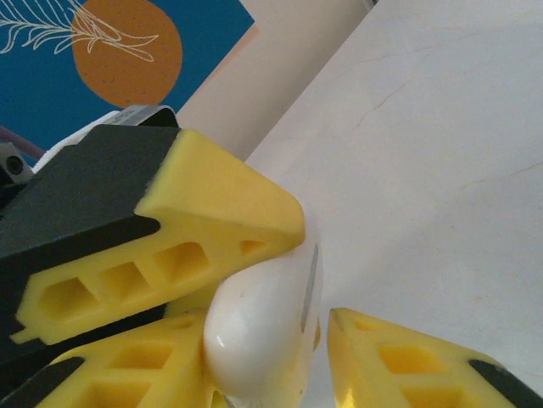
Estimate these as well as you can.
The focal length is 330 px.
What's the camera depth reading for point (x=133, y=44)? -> Around 50.0 cm
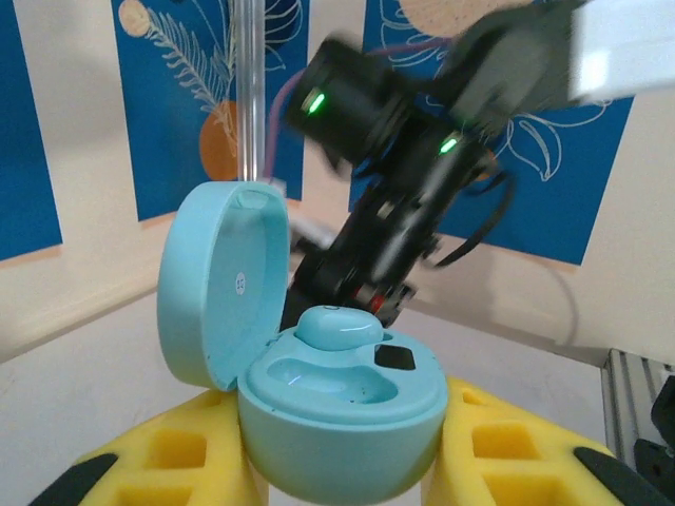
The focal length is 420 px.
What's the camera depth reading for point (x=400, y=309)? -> Around 29.8 cm
